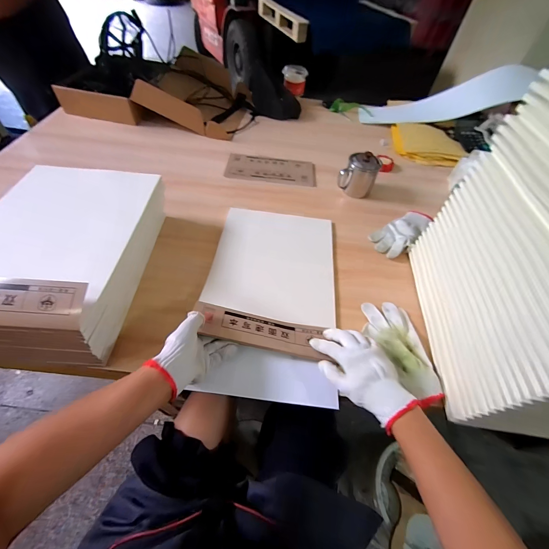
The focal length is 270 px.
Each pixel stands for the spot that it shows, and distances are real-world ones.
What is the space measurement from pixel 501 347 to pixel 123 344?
22.96 inches

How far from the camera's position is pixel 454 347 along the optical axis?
1.486 feet

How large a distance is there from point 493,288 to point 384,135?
798 mm

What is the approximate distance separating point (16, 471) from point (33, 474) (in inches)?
0.55

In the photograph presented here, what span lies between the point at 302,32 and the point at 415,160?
166.2 cm

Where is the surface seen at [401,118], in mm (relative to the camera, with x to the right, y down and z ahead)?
(491, -605, 1057)

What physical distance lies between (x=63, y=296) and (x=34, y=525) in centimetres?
103.2

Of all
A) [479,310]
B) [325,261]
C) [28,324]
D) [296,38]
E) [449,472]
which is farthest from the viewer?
[296,38]

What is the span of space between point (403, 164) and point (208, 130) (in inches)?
25.85

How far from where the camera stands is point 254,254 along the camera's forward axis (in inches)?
24.10

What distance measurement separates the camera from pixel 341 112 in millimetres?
1102

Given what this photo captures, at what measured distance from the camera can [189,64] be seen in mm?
1092

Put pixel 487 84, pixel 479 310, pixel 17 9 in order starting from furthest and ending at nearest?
pixel 487 84, pixel 17 9, pixel 479 310

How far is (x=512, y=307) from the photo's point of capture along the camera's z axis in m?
0.362

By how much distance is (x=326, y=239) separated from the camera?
0.662m

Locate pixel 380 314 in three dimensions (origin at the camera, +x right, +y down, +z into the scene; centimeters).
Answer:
(20.8, 7.8, 53.4)

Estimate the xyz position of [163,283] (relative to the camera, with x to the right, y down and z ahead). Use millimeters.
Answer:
(-238, 20, 587)

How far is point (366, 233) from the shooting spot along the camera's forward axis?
68.5cm

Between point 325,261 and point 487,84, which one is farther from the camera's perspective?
point 487,84

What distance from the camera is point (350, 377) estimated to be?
0.406 m

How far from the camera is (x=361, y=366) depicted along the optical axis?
39.9 centimetres

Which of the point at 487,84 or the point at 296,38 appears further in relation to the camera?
the point at 296,38

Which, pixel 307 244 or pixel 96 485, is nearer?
pixel 307 244
